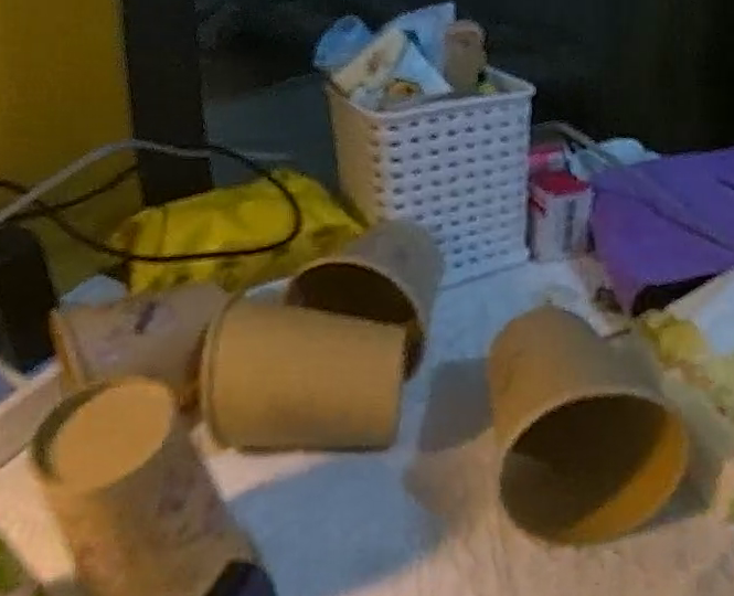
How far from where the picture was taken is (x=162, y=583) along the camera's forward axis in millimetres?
201

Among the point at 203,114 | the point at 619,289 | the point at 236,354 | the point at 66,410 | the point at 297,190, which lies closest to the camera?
the point at 66,410

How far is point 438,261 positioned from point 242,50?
23.5 centimetres

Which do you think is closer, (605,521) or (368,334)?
(605,521)

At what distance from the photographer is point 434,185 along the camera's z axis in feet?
1.221

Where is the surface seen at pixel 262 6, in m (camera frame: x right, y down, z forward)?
(-0.085, -0.215, 0.465)

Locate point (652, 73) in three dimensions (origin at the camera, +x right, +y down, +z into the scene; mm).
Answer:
(405, -348, 904)

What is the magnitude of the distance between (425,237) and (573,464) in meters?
0.150

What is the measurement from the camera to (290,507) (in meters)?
0.272

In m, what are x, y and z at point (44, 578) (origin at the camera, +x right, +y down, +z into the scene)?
(-0.143, 0.110, 0.247)

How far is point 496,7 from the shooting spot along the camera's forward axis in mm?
642

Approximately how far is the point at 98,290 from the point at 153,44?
151 mm

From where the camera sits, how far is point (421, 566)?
0.240 meters

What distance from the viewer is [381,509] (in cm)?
26.6

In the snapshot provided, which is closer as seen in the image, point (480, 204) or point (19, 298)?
point (19, 298)

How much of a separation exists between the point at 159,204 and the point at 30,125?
0.374 feet

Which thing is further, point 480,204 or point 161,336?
point 480,204

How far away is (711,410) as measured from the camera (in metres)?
0.229

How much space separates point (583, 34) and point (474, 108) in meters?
0.507

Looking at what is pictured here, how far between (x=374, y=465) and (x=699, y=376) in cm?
14.2

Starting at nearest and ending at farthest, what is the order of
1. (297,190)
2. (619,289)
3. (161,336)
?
(161,336) < (619,289) < (297,190)

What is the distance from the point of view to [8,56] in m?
0.294

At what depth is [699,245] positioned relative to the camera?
1.204 feet
